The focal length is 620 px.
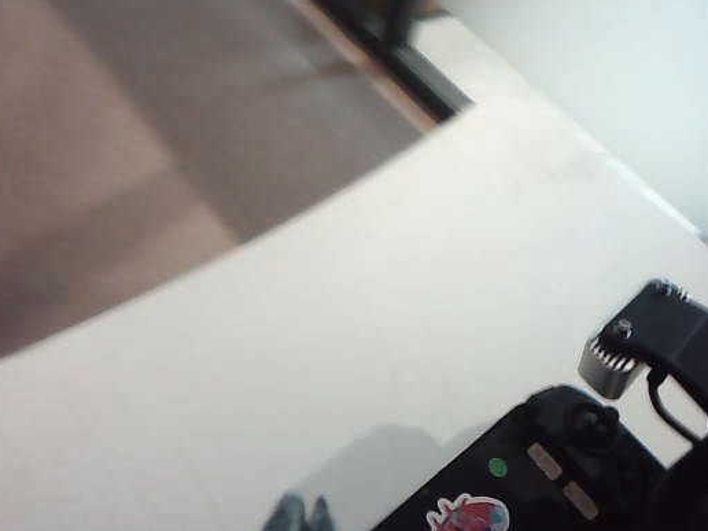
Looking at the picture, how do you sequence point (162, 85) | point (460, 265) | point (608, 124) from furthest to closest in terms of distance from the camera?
point (162, 85) → point (608, 124) → point (460, 265)

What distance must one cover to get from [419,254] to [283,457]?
174mm

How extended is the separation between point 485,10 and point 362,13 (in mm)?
374

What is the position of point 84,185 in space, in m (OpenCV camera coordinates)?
(-0.492, -0.145, 1.154)

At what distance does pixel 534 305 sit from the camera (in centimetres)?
43.4

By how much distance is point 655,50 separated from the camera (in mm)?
1055

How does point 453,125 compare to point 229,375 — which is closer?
point 229,375

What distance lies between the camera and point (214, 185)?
4.021 ft

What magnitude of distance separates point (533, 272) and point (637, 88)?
2.689ft

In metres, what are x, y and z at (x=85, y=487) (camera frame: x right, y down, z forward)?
(-0.125, 0.104, 0.294)

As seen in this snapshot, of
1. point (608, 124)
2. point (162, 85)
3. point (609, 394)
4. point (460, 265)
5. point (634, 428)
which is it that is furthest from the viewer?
point (162, 85)

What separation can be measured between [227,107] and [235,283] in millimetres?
1061

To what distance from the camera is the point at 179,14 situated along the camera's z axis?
1509mm

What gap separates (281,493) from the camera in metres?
0.318

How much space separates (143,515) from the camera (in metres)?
0.294

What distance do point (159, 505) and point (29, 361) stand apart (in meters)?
0.100

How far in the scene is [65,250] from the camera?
106.7 centimetres

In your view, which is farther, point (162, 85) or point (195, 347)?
point (162, 85)

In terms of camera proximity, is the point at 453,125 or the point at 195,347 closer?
the point at 195,347

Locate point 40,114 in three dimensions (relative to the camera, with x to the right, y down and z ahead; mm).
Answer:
(-606, -292, 1228)

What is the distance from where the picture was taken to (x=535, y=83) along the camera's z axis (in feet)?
4.157

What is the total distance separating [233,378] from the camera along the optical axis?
1.139 feet

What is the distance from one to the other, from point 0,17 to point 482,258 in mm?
1351
